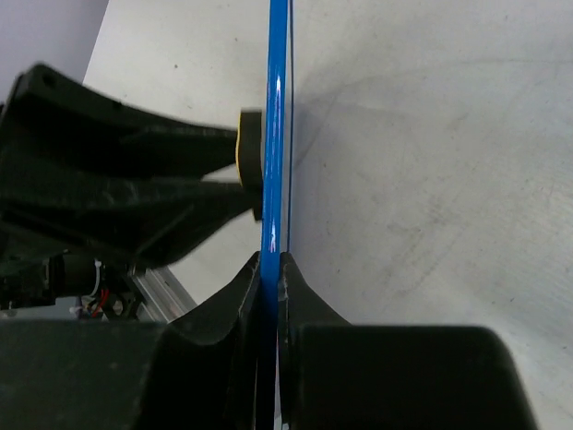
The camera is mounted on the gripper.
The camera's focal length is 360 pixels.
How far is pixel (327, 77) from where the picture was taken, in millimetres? Roughly 315 mm
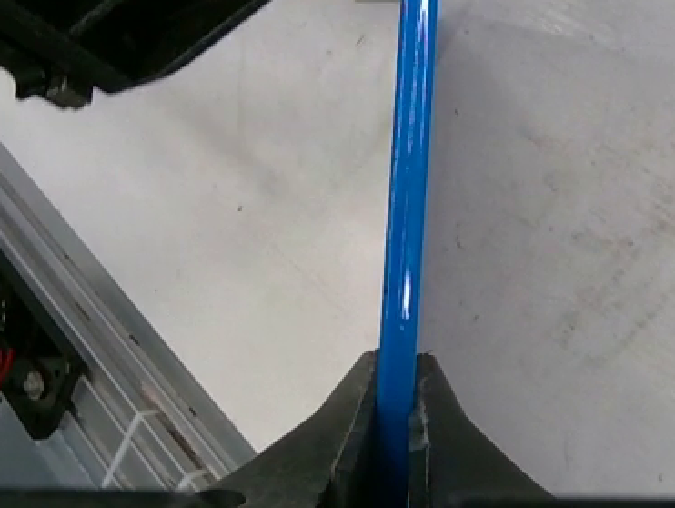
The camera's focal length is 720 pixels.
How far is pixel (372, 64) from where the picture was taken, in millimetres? Roughly 341 mm
